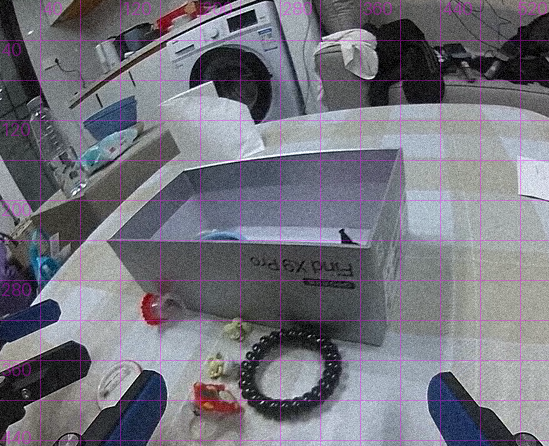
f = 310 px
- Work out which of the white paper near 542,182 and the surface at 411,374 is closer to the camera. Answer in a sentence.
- Pretty sure it's the surface at 411,374.
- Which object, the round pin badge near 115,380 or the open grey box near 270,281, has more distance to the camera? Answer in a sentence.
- My answer is the round pin badge.
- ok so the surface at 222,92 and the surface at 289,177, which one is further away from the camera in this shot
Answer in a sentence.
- The surface at 222,92 is the farther one.
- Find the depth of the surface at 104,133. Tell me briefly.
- Somewhere near 72.8 centimetres.
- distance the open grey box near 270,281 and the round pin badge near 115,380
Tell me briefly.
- Close to 13.4 centimetres.
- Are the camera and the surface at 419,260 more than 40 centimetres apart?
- No.
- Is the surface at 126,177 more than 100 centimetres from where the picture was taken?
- No.
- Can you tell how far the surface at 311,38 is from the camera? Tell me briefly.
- Approximately 123.8 centimetres.
